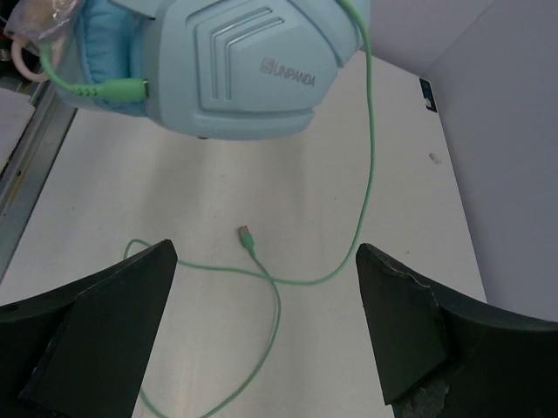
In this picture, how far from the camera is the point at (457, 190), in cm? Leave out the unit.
71.2
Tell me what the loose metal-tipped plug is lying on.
On the white surface
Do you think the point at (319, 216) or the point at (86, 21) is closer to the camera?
point at (86, 21)
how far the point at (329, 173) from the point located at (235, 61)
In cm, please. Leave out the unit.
43.9
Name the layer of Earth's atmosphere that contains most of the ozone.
The stratosphere
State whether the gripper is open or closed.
The gripper is open.
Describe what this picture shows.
A pale blue padded device marked SUNPANDA has a green cable plugged into it, with the cable trailing over a white surface in front of two dark gripper fingers.
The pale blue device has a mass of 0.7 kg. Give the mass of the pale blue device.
The pale blue device has a mass of 0.7 kg.
